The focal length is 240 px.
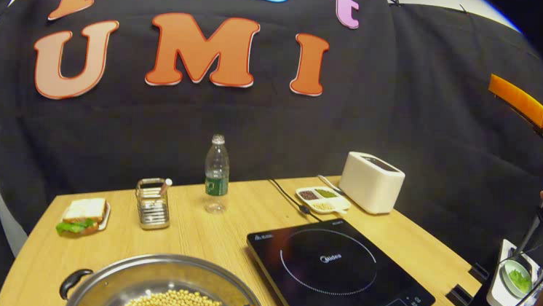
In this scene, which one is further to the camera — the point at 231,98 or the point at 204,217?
the point at 231,98

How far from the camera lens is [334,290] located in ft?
0.952

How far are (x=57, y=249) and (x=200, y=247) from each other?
348 mm

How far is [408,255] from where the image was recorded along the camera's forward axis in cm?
45.4

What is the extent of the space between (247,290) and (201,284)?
0.085 meters

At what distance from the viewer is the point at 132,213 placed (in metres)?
0.502

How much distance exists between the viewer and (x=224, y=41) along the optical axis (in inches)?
26.03

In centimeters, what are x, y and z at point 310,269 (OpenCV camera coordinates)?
(7.2, 21.5, 33.4)

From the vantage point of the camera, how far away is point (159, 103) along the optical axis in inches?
25.43

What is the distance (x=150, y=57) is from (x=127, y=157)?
378 millimetres

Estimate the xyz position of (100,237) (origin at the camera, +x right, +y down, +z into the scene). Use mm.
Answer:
(-386, 201, 384)

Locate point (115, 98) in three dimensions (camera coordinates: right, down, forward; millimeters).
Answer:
(-457, -215, 572)

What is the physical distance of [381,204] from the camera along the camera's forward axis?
2.062 feet

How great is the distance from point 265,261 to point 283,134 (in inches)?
23.74

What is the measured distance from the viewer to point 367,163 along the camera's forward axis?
25.83 inches

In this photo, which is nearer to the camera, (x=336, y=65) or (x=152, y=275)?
(x=152, y=275)

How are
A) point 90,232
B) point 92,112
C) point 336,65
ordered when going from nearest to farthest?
point 90,232 → point 92,112 → point 336,65

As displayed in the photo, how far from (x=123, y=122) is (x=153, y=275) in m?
0.547

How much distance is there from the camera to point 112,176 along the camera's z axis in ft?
2.124

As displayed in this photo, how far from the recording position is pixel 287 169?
3.085 ft

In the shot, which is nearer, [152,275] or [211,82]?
[152,275]

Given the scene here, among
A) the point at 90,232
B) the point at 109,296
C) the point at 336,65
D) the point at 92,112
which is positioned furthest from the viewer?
the point at 336,65

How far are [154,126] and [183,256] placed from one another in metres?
0.516
